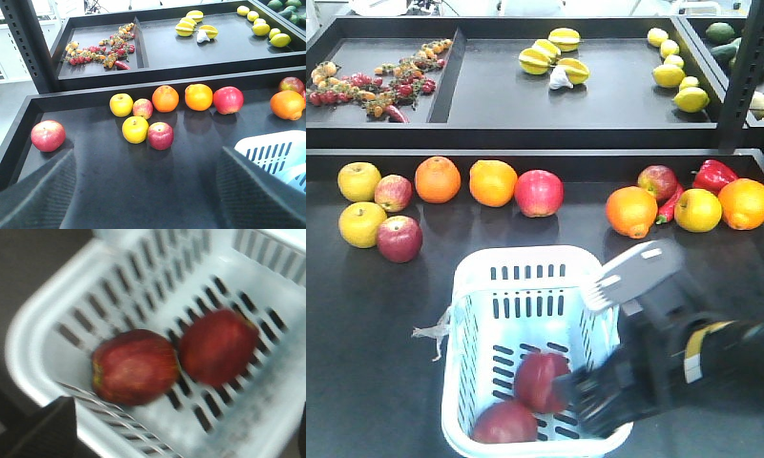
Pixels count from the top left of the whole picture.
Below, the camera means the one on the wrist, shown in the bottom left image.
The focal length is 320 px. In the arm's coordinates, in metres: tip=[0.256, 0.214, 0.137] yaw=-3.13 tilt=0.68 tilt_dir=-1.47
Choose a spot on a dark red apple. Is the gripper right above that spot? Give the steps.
Dark red apple: pixel (135, 367)
Spot straight below the gripper: (201, 435)
Gap right in the image ≈ -0.057 m
Gap up in the image ≈ 0.056 m
Image right, in the arm's axes = (cos(yaw), sin(yaw)) = (cos(-3.13), sin(-3.13)) = (-1.000, -0.012)
Image up, in the arm's axes = (-sin(yaw), cos(yaw)) = (0.012, -1.000)
Move = gap right · image right + gap up · image up = -0.057 · (-1.000, -0.012) + 0.056 · (0.012, -1.000) = (0.058, -0.055) m
Target = tip + move = (0.256, 0.214) + (0.058, -0.055) = (0.314, 0.159) m
Distance to move = √(0.058² + (-0.055)²) = 0.080 m
Lined up (within 0.02 m)? 0.080 ≥ 0.02, so no
